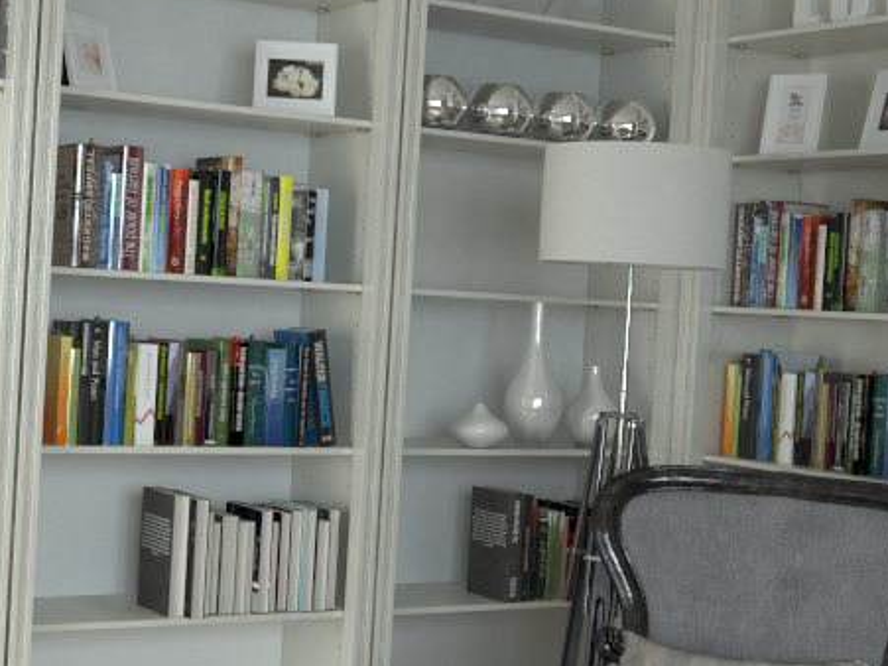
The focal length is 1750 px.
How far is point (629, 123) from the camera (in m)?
4.758
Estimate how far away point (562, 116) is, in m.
4.655
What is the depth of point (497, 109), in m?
4.551
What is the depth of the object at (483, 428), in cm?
459.7
